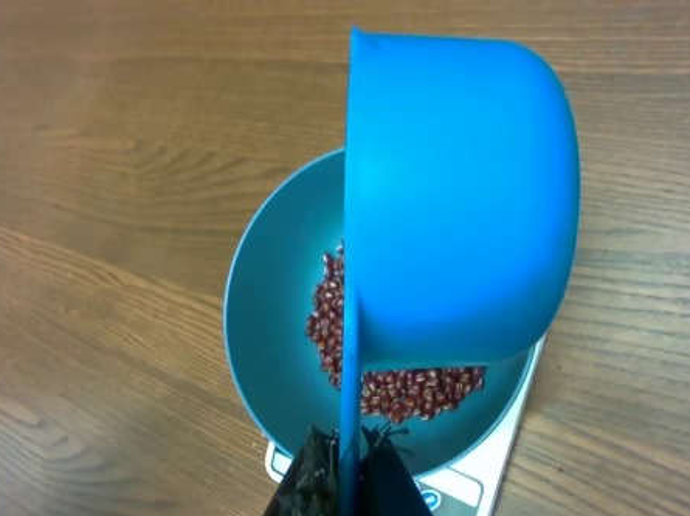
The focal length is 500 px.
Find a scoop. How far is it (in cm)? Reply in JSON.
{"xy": [461, 134], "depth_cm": 9.2}
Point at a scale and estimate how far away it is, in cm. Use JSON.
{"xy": [461, 488], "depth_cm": 29.0}
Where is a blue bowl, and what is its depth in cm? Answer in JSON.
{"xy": [289, 394], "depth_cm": 28.7}
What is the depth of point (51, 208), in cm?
52.6
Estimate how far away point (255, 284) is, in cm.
29.3
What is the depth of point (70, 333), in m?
0.481
